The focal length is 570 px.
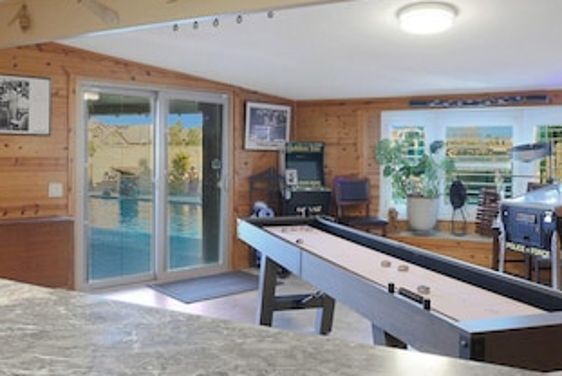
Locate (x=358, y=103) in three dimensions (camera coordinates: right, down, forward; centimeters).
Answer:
(89, -100, 669)

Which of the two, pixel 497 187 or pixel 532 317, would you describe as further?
pixel 497 187

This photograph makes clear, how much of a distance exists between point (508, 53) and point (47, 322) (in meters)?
4.21

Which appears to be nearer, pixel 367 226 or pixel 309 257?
pixel 309 257

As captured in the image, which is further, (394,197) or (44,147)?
(394,197)

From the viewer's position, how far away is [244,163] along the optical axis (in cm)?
647

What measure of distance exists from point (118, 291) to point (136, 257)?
0.47 meters

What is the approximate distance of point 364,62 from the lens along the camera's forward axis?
16.3ft

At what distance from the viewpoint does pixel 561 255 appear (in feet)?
15.0

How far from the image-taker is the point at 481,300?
249cm

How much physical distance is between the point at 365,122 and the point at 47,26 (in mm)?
4073

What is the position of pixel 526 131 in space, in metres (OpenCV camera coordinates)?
(2.51, -0.60, 6.04)

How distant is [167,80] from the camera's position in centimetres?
564

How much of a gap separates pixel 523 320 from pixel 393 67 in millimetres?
3482

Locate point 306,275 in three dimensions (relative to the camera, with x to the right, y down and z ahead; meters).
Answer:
(0.13, 0.48, 3.21)

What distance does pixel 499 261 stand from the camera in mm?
5324

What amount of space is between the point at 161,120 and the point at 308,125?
2.06m

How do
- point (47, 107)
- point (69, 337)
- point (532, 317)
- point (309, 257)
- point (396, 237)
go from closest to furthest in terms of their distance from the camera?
point (69, 337)
point (532, 317)
point (309, 257)
point (47, 107)
point (396, 237)

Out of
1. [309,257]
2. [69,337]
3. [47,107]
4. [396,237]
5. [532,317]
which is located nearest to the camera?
[69,337]

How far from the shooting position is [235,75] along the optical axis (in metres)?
5.74

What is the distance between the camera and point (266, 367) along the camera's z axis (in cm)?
106

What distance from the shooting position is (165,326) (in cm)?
128

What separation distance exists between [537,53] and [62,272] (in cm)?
415
